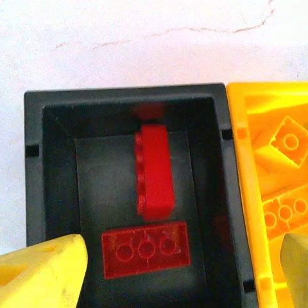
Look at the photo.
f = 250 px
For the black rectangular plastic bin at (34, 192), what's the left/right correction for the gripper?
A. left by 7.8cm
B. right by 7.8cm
A. left by 7.8cm
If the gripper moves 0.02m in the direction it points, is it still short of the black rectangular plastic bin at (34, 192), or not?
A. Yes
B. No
A. Yes
